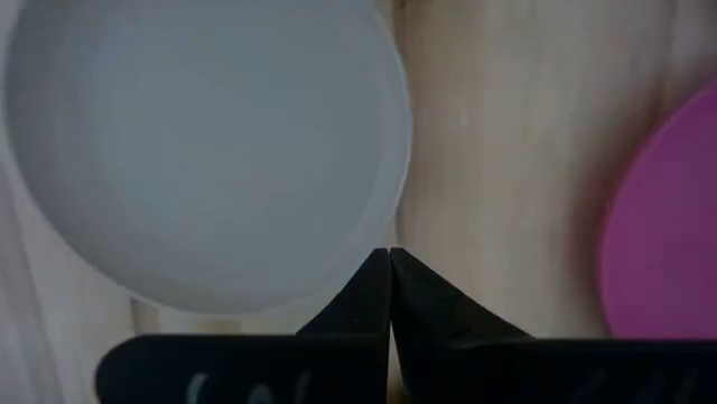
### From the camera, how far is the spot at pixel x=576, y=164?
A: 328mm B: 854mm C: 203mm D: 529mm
C

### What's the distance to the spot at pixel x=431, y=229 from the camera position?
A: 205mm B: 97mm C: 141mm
A

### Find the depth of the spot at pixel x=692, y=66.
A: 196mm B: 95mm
A

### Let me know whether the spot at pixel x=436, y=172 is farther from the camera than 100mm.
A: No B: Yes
B

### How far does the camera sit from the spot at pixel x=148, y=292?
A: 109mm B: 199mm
B

